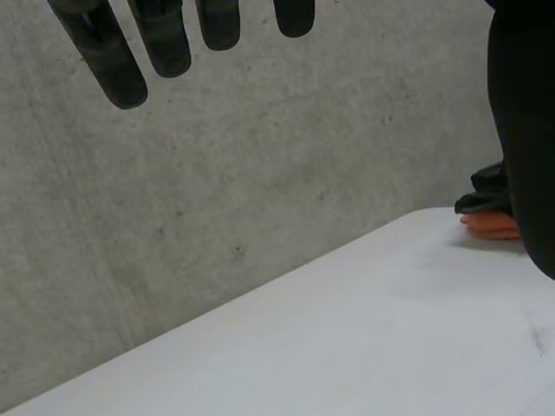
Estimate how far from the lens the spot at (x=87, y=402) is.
approx. 0.570 m
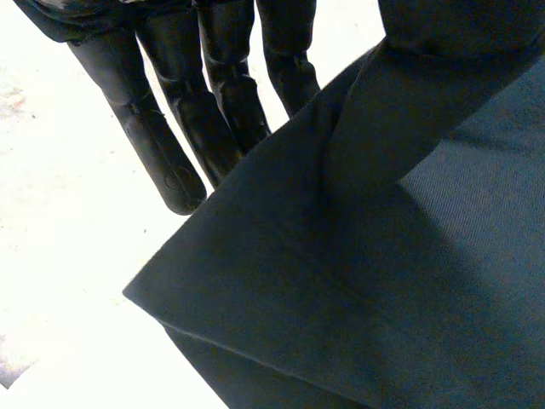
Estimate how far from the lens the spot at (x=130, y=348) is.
approx. 0.509 m
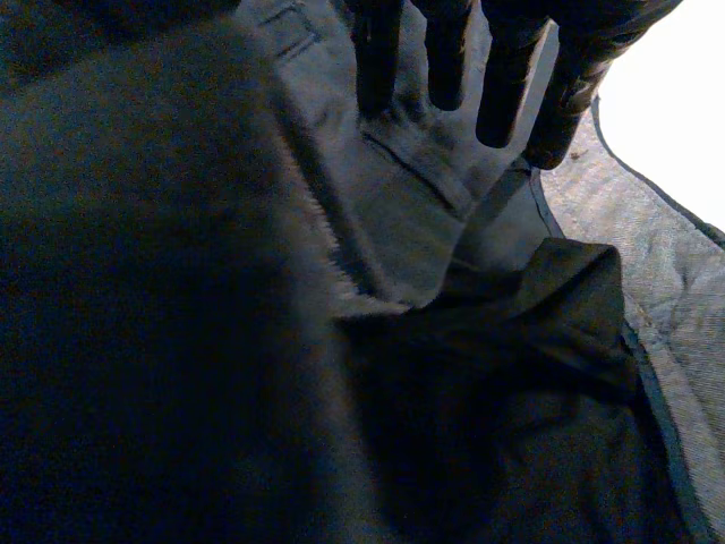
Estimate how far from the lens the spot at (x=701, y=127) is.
approx. 0.429 m
